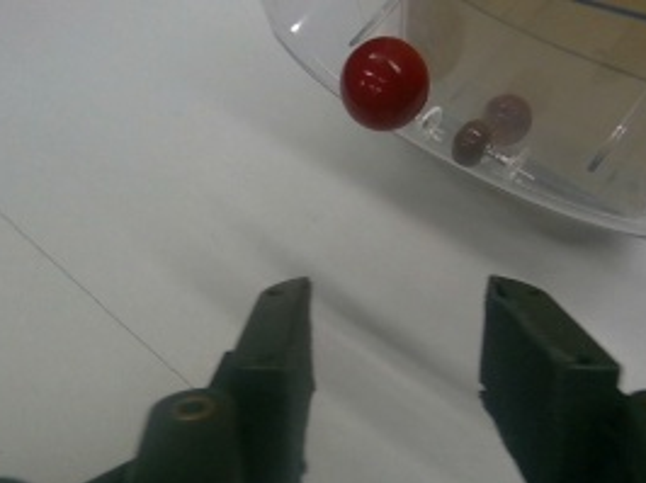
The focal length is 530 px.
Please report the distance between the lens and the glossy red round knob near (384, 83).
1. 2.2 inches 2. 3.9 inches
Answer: 2.
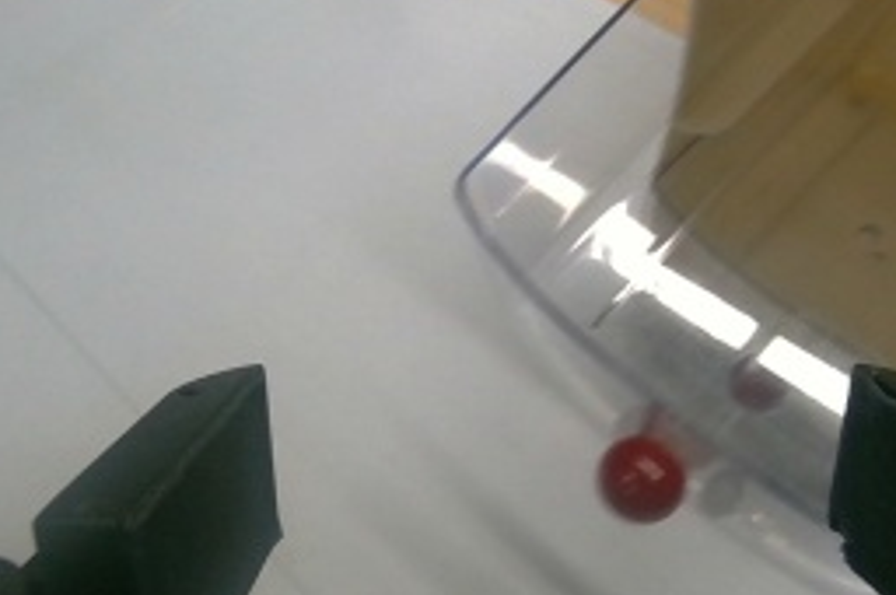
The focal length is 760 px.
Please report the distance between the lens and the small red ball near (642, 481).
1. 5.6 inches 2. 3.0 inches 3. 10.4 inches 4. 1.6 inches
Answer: 1.
